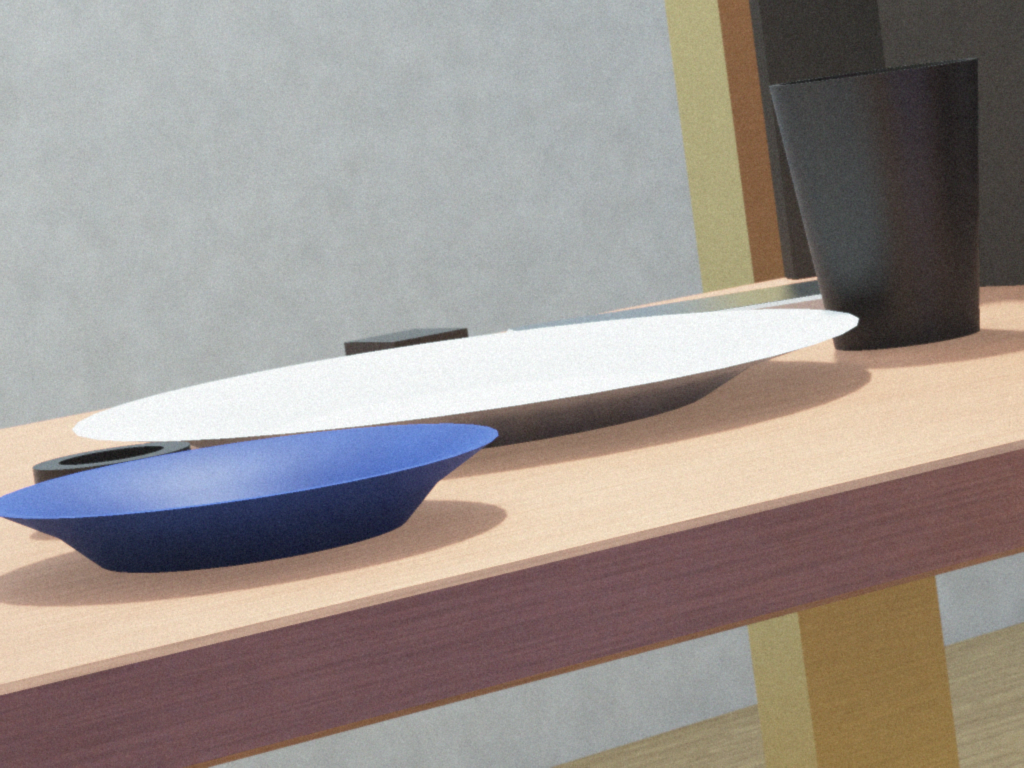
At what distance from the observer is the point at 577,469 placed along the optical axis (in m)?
0.967

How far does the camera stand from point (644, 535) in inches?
32.65

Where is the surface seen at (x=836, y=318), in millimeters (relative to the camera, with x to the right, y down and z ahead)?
(111, -22, 1137)

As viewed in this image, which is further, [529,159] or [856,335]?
[529,159]

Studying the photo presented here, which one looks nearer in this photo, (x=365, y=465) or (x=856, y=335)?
(x=365, y=465)

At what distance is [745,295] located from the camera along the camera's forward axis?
1.396 metres

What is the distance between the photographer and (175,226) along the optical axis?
4.623m

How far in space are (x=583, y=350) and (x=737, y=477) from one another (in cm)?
32.0

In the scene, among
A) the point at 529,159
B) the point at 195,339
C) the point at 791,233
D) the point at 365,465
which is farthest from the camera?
the point at 529,159

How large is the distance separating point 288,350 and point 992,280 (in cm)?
340.5

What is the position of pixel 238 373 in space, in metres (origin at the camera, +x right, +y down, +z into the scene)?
(-0.384, -0.015, 4.685)

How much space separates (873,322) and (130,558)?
0.391 metres

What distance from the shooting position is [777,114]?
47.09 inches

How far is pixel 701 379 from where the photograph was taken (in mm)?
1047

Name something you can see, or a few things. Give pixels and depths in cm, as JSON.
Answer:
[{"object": "plate", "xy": [241, 478], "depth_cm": 96.0}]

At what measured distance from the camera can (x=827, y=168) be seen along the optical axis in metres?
1.176

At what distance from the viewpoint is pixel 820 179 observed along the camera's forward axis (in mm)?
1180

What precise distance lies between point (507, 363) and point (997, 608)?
447.8cm
